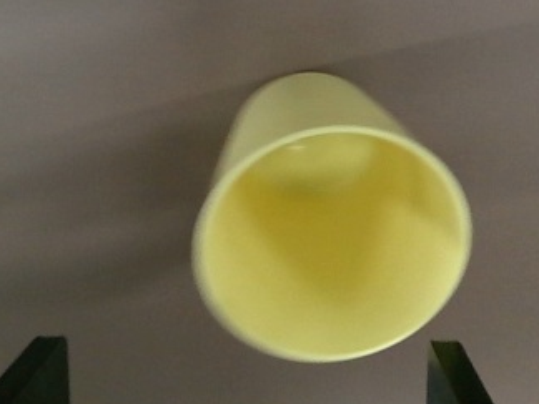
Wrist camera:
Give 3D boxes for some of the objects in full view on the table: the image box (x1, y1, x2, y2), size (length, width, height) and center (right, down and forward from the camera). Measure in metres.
yellow cup: [193, 73, 471, 362]; [0.076, 0.075, 0.083]; [0.016, -0.005, 0.224] m

